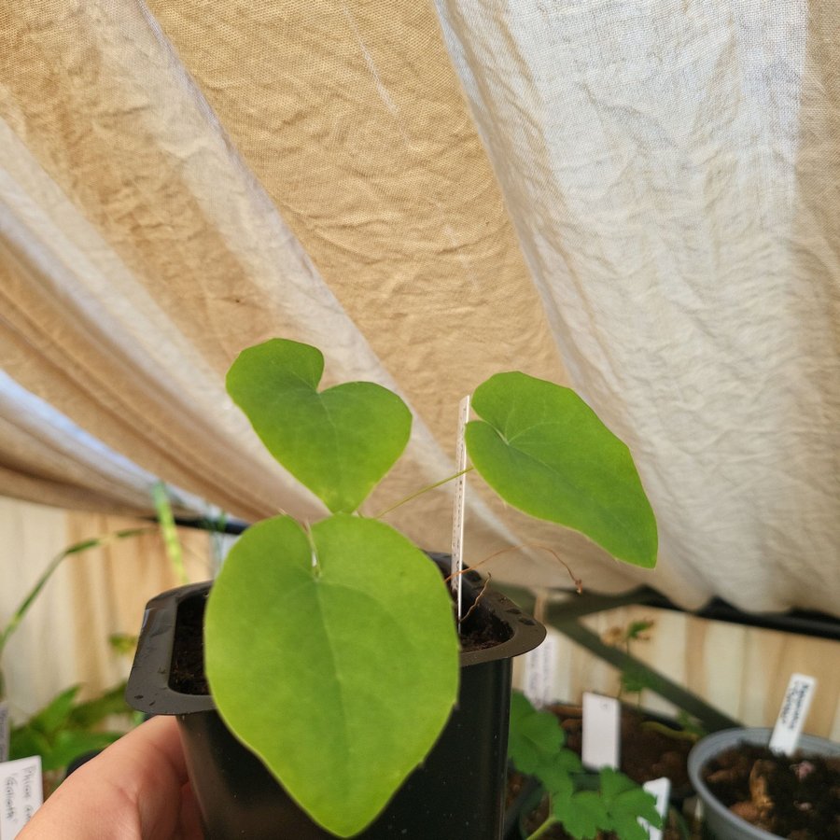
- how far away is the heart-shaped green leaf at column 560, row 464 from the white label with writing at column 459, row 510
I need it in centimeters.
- Roughly 4.0 cm
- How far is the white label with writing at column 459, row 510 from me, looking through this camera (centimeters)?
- Roughly 25.5 cm
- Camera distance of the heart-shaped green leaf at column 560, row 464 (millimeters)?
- Roughly 224 mm
